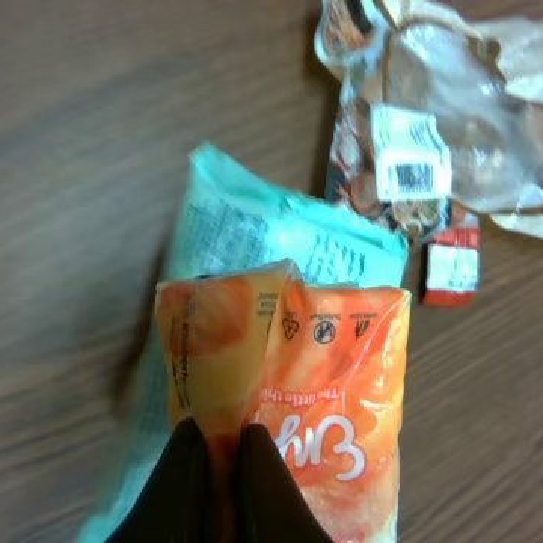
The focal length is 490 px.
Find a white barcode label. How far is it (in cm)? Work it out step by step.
Location: (412, 157)
Opposite edges: (408, 110), (415, 199)
Size in the image = √((415 - 408)² + (199 - 110)²) = 89 px
True size ≈ 4.8 cm
Depth = focal length × true size / size in the image = 490 × 4.8 / 89 = 26.4 cm
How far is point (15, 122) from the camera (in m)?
0.237
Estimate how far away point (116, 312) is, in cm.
24.1
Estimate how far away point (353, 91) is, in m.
0.255
